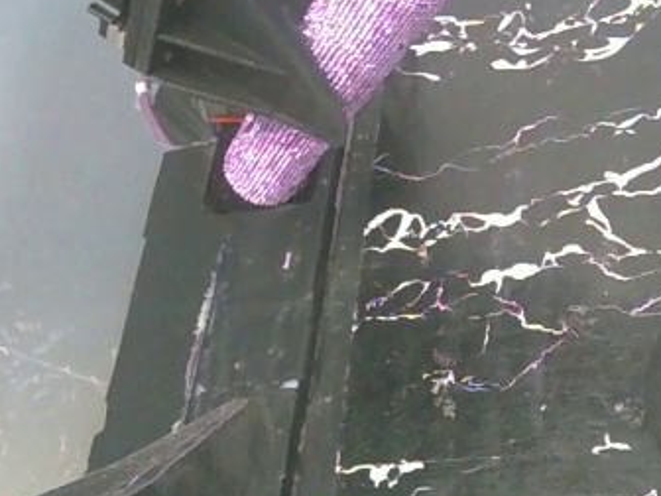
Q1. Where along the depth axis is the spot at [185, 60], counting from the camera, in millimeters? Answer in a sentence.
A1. From the viewpoint of this photo, the spot at [185, 60] is 349mm away.

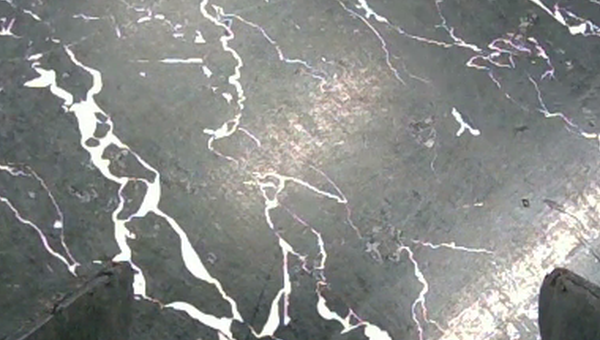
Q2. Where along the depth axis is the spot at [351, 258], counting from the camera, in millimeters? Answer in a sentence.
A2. From the viewpoint of this photo, the spot at [351, 258] is 296mm away.

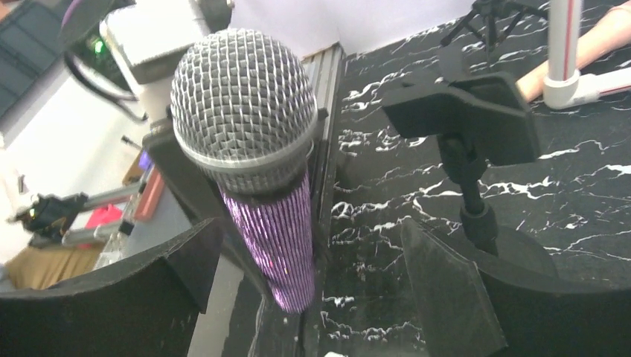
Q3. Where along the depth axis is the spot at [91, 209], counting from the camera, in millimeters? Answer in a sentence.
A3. From the viewpoint of this photo, the spot at [91, 209] is 911mm away.

